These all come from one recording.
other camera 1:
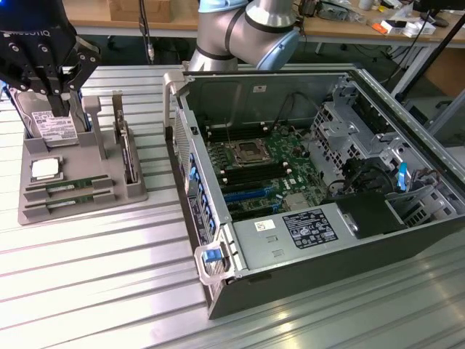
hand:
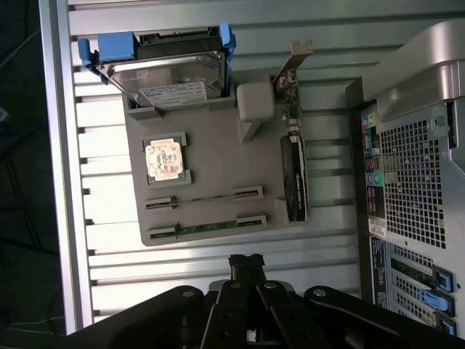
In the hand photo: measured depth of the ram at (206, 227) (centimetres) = 35.8
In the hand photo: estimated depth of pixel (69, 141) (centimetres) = 36.4
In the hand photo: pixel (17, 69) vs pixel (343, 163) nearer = pixel (343, 163)
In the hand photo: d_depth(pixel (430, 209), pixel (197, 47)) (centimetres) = 3.4
